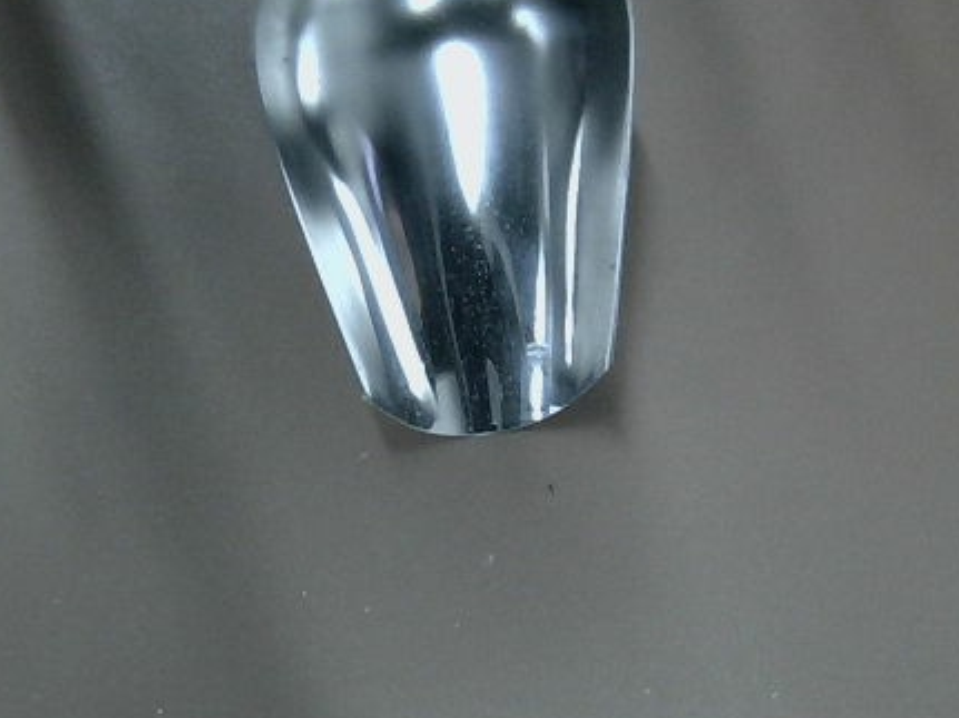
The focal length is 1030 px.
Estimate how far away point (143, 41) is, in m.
0.30
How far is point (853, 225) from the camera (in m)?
0.30
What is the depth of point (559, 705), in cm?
30.1
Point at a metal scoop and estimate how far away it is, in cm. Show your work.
Location: (448, 103)
Opposite edges: (294, 202), (624, 202)
Apparent span = 624 - 294 = 330 px
Actual span ≈ 8.8 cm
Distance from the camera = focal length · actual span / apparent span = 1030 · 8.8 / 330 = 27.5 cm
